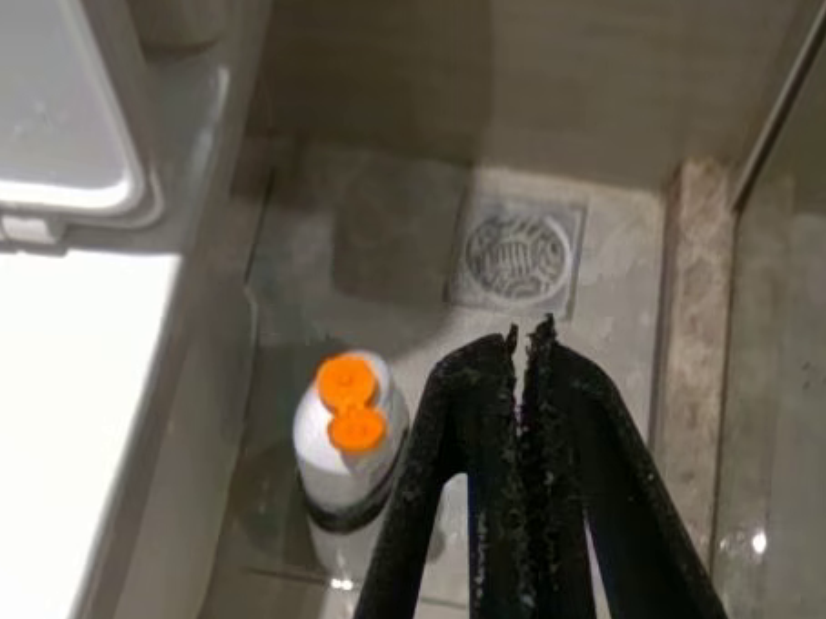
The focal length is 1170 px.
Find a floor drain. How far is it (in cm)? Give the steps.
Location: (517, 239)
Edge pixels: (457, 246), (576, 263)
Apparent span = sqrt((576 - 457)^2 + (263 - 246)^2) = 120 px
Physical span: about 10.0 cm
Depth = focal length * physical span / apparent span = 1170 * 10.0 / 120 = 97.5 cm
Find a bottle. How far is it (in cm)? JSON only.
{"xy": [348, 436], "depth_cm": 62.0}
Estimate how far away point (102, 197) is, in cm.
44.7
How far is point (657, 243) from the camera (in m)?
0.97
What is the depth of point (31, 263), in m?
0.49
